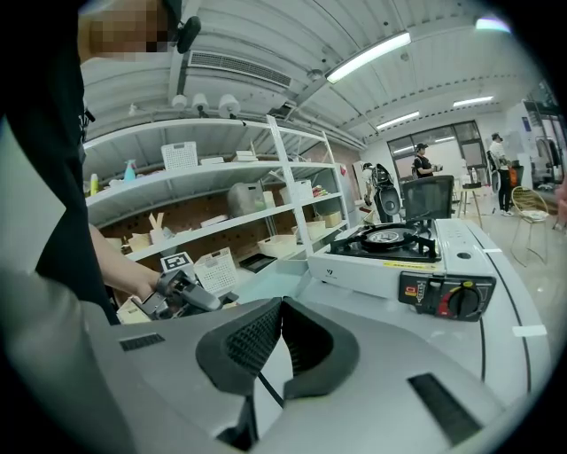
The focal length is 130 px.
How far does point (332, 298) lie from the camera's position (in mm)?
258

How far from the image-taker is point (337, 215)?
1785 millimetres

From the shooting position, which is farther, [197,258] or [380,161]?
[380,161]

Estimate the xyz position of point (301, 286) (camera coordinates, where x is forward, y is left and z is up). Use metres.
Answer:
(0.310, -0.045, -0.139)

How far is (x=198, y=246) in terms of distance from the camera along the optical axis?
1.308m

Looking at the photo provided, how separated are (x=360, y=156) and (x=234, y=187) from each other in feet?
19.030

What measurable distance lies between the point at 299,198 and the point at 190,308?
133.9cm

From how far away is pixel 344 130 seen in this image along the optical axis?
10.507 ft

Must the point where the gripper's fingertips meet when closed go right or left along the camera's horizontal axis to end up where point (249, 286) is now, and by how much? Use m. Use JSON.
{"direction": "left", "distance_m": 0.091}

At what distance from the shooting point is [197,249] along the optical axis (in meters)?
1.292

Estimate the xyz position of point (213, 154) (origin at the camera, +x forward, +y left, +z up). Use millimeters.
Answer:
(1335, 814, 877)

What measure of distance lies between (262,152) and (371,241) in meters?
1.920

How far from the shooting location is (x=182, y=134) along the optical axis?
2.645ft

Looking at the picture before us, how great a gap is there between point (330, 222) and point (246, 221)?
1127 millimetres

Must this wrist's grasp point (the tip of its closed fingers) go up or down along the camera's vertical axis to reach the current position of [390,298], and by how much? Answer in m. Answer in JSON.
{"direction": "down", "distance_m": 0.058}

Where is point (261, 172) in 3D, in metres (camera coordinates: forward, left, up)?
(1.293, 0.217, 0.588)

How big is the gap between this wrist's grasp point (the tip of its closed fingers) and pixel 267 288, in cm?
28.1

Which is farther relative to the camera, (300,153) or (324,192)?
(300,153)

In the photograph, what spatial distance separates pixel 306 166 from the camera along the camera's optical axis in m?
1.438

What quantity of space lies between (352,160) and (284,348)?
17.321 feet

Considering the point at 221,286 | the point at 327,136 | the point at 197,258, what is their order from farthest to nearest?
the point at 327,136, the point at 197,258, the point at 221,286

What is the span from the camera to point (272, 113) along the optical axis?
180.4 centimetres

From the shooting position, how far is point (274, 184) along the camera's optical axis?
1973 mm

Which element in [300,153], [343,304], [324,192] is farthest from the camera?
[300,153]

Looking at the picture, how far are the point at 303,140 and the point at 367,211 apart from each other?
1964 mm

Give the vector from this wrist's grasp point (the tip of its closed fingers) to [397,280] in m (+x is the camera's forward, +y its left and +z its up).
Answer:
(0.047, -0.173, -0.021)

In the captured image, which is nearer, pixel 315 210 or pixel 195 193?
pixel 195 193
